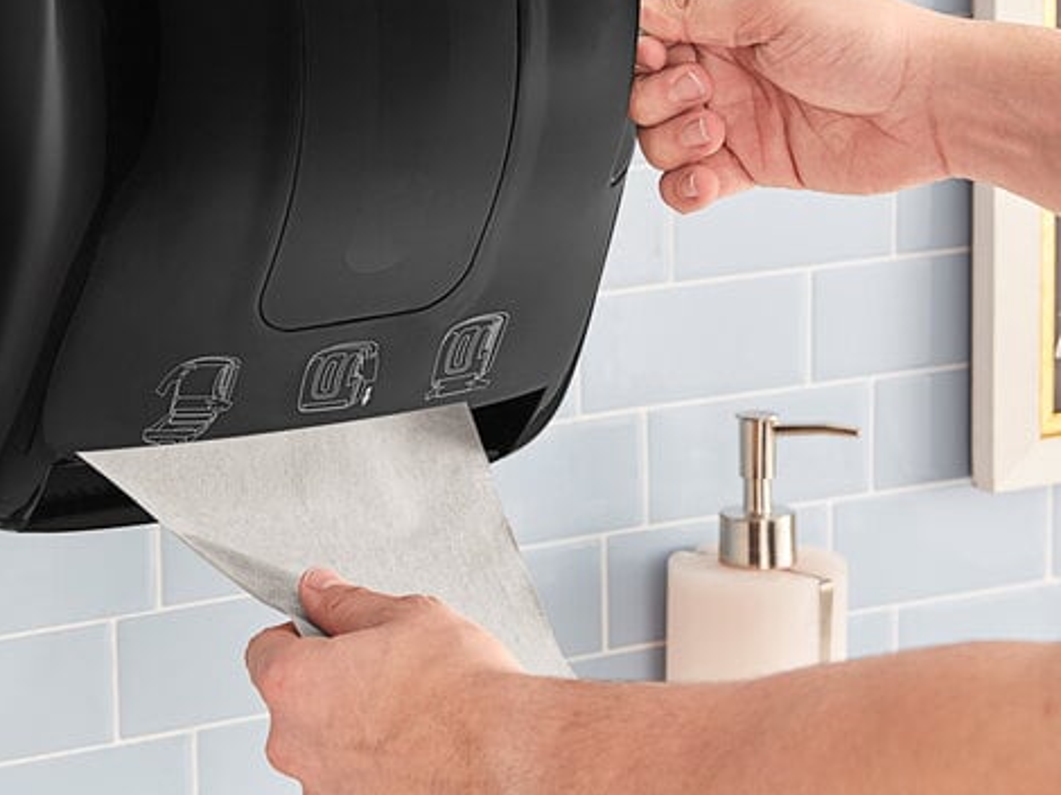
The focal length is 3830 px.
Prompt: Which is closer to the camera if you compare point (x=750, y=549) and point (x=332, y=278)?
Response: Point (x=332, y=278).

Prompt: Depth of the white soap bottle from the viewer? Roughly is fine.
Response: 7 feet.

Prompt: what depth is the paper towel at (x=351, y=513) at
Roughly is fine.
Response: 6 feet.

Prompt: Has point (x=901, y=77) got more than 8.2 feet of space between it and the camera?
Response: No.

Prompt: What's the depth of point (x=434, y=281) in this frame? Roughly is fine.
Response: 6 feet.

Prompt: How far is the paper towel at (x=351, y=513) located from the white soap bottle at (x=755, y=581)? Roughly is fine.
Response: 1 foot.

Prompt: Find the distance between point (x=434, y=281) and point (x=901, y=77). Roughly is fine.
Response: 1 foot.

